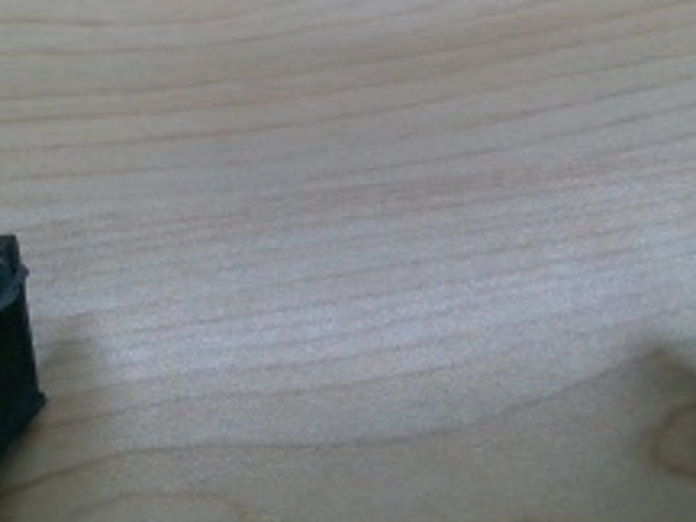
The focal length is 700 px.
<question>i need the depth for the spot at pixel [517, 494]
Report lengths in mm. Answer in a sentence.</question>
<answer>Relative to the camera, the spot at pixel [517, 494] sits at a depth of 120 millimeters.</answer>
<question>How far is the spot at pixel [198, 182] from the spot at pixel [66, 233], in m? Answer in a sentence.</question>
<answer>The estimated distance from the spot at pixel [66, 233] to the spot at pixel [198, 182] is 0.028 meters.</answer>
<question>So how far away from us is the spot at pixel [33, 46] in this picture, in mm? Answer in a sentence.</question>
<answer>From where the picture was taken, the spot at pixel [33, 46] is about 155 millimeters away.</answer>
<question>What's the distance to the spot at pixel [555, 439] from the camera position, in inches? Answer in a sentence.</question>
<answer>The spot at pixel [555, 439] appears at a camera distance of 4.9 inches.</answer>
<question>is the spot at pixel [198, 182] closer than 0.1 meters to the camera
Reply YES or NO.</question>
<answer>NO</answer>
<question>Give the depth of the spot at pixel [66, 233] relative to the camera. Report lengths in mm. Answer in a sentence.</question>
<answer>The z-distance from the camera to the spot at pixel [66, 233] is 136 millimeters.</answer>
